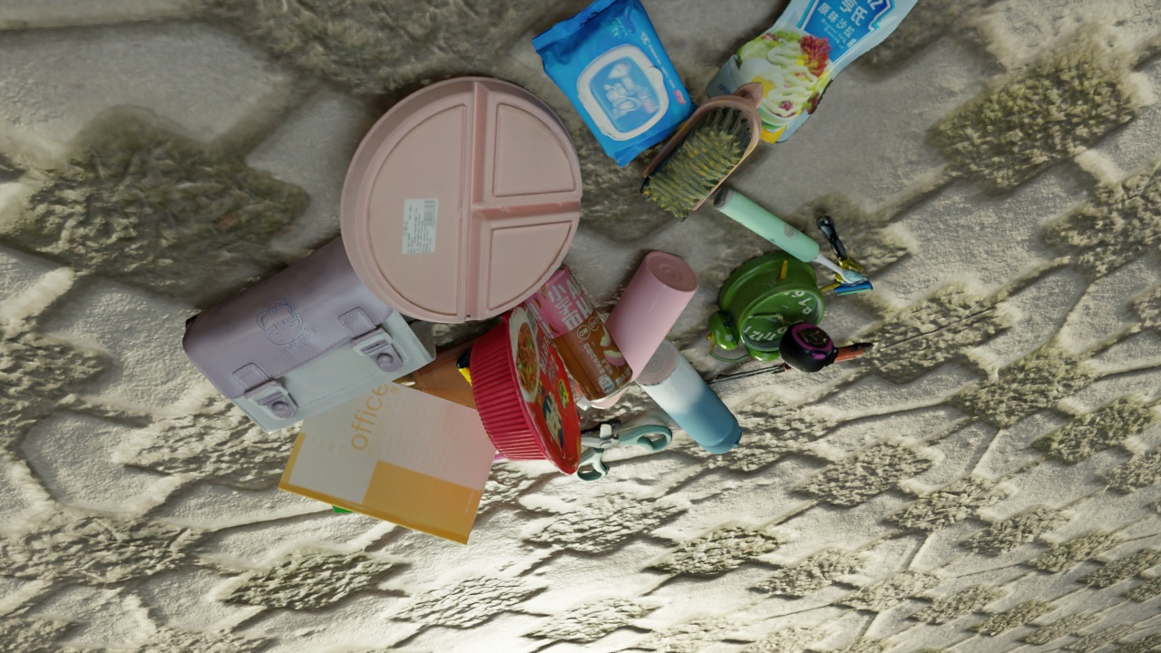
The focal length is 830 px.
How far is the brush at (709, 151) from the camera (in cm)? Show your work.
Edge pixels: (761, 85), (654, 202)
Real span across the view ≈ 14.2 cm
Span in the image = √((761 - 654)² + (202 - 85)²) = 159 px
Distance = focal length · real span / span in the image = 830 · 14.2 / 159 = 74.1 cm
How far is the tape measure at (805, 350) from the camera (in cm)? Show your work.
Edge pixels: (779, 349), (837, 349)
Real span across the view ≈ 6.6 cm
Span in the image = 837 - 779 = 58 px
Distance = focal length · real span / span in the image = 830 · 6.6 / 58 = 94.4 cm
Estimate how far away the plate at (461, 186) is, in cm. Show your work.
Edge pixels: (461, 77), (461, 322)
Real span across the view ≈ 21.7 cm
Span in the image = 322 - 77 = 245 px
Distance = focal length · real span / span in the image = 830 · 21.7 / 245 = 73.5 cm
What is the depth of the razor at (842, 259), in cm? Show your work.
Edge pixels: (818, 217), (864, 292)
Real span across the view ≈ 9.9 cm
Span in the image = √((864 - 818)² + (292 - 217)²) = 88 px
Distance = focal length · real span / span in the image = 830 · 9.9 / 88 = 93.4 cm
